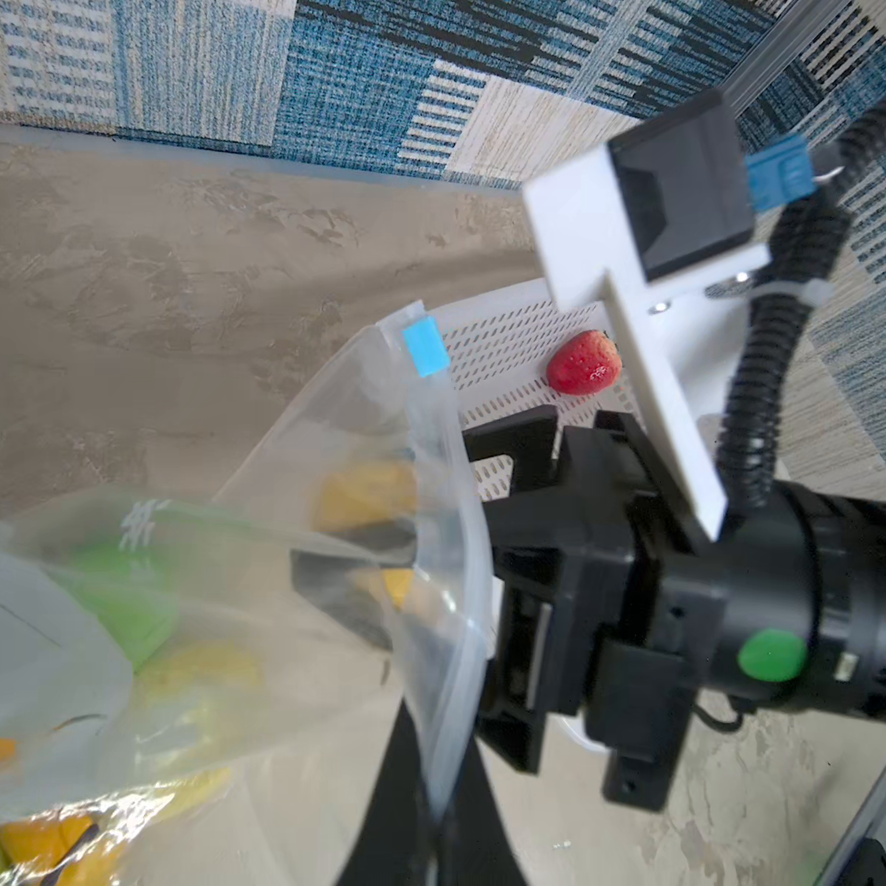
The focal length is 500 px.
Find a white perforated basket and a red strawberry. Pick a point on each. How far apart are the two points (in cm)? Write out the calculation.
White perforated basket: at (504, 330), depth ≈ 40.6 cm
Red strawberry: at (583, 371), depth ≈ 49.3 cm
Offset in the image plane ≈ 9.3 cm
Depth offset = 49.3 − 40.6 = 8.7 cm
Straight-line distance = √(offset in the image plane² + depth offset²) = √(9.3² + 8.7²) = 12.7 cm
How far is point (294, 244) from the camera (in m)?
0.444
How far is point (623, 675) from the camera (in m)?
0.106
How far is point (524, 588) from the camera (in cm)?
11.2
